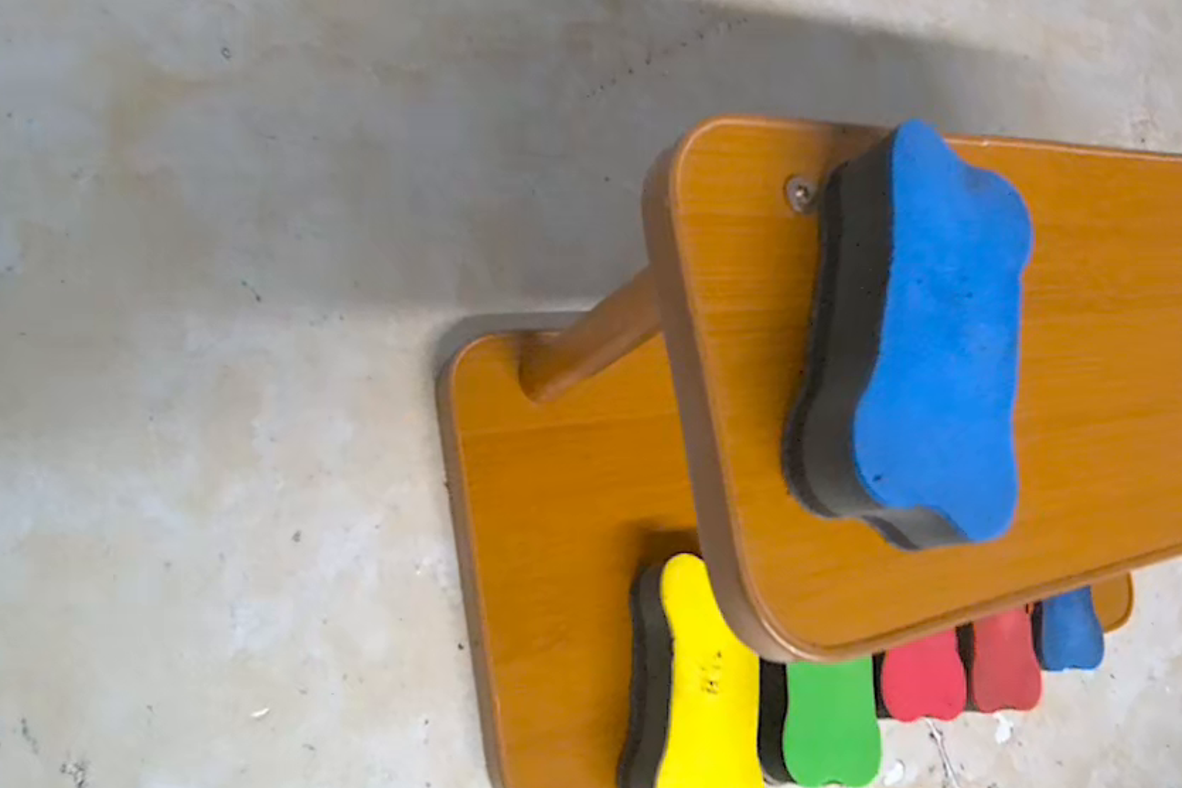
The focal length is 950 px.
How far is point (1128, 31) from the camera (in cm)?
57.2
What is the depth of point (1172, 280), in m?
0.251
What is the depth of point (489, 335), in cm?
29.9
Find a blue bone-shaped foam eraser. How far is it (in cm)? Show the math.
Pixel: (915, 355)
Opposite edges: (898, 543), (924, 123)
Size in pixels = √((924 - 898)² + (543 - 123)²) = 421 px
Real size ≈ 7.4 cm
Distance from the camera = focal length · real size / size in pixels = 950 · 7.4 / 421 = 16.7 cm
